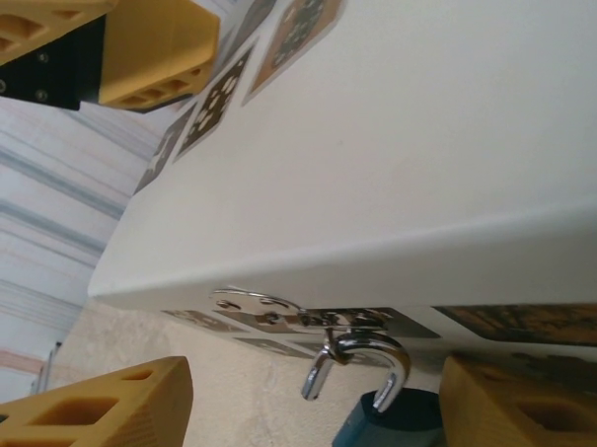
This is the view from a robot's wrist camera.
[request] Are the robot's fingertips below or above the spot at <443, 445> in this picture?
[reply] above
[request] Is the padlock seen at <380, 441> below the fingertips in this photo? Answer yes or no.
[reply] yes
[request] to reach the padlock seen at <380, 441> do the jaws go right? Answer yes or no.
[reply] yes
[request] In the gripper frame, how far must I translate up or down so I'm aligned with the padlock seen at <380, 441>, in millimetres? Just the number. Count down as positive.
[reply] +19
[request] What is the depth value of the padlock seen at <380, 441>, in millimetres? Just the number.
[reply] 98
